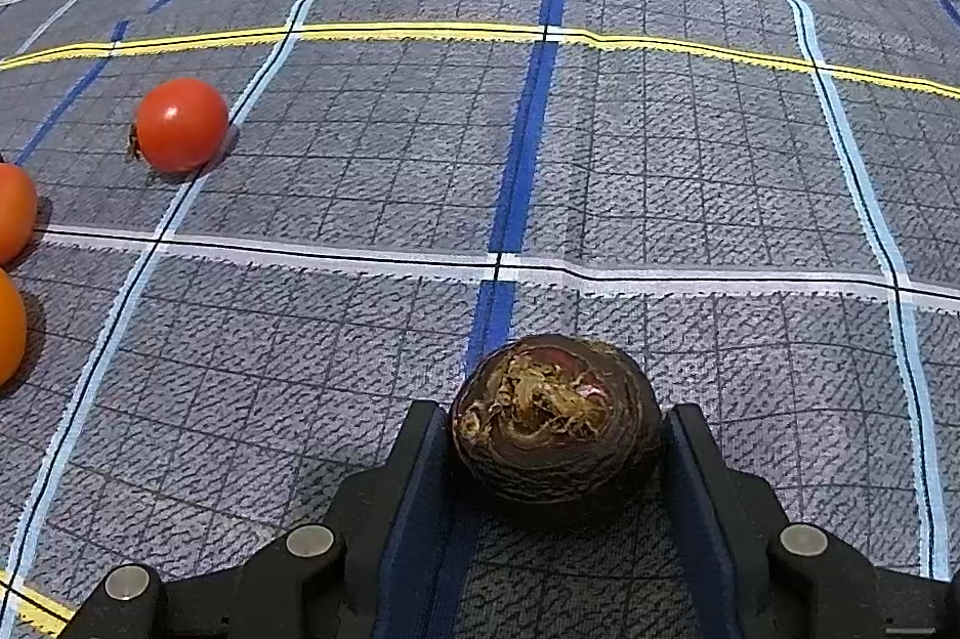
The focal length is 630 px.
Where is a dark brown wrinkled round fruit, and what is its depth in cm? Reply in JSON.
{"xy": [554, 423], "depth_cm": 10.1}
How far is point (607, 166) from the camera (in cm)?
17.8
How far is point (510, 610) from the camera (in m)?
0.102
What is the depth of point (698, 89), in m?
0.201
